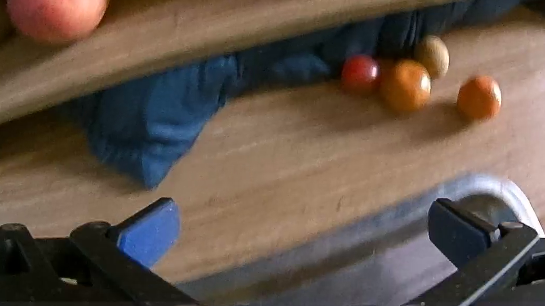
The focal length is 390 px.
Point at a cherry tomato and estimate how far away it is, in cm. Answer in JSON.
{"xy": [359, 73], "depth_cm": 24.5}
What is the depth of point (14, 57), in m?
0.20
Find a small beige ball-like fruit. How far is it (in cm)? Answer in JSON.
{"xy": [430, 52], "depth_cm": 24.7}
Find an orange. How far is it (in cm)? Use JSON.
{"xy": [406, 83], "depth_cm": 23.3}
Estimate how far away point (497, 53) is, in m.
0.27
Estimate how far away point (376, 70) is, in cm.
24.5
